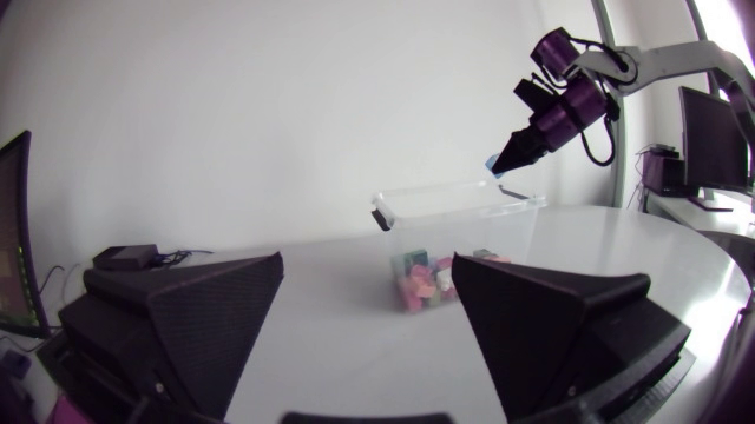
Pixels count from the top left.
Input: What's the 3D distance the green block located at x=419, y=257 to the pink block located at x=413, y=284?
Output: 5 centimetres
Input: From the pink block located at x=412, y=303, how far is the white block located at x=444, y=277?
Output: 7 centimetres
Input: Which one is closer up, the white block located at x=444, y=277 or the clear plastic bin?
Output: the clear plastic bin
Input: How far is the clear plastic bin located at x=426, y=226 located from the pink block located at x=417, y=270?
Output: 8 centimetres
